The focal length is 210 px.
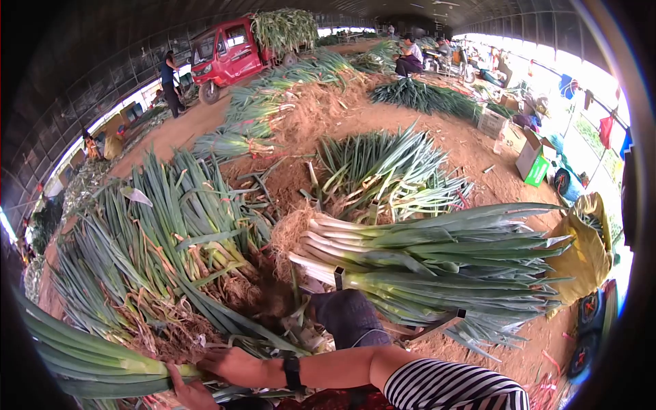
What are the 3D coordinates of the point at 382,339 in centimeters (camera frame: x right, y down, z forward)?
(15.4, 34.4, 41.7)

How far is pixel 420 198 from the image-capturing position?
1.13 m

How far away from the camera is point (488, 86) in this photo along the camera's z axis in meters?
3.14

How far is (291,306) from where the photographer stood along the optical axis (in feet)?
2.63

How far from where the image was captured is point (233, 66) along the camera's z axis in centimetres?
287.3

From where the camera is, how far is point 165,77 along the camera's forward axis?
243.5 cm

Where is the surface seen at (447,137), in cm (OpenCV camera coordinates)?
(126.2, -61.9, 172.6)

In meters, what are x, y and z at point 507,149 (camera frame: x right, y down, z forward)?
(2.029, -0.545, 1.521)

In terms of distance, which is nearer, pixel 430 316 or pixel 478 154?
pixel 430 316

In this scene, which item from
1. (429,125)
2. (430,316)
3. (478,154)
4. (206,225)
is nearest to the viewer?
(430,316)

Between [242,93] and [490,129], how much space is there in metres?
2.79

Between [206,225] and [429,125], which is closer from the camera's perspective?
[206,225]

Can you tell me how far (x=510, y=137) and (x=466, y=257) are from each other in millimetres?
2578

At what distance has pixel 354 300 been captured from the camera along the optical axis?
48.1 cm

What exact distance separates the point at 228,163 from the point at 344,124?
3.866 feet

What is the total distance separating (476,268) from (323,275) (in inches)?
20.28

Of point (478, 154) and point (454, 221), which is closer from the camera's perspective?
point (454, 221)

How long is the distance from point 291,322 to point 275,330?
121 millimetres

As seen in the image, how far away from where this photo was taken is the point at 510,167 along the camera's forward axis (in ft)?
4.57

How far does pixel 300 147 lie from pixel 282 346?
4.977 feet

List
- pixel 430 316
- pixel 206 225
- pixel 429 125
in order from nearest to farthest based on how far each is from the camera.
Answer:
pixel 430 316
pixel 206 225
pixel 429 125

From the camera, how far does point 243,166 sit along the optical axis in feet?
5.44

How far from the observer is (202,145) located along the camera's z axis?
1799 mm
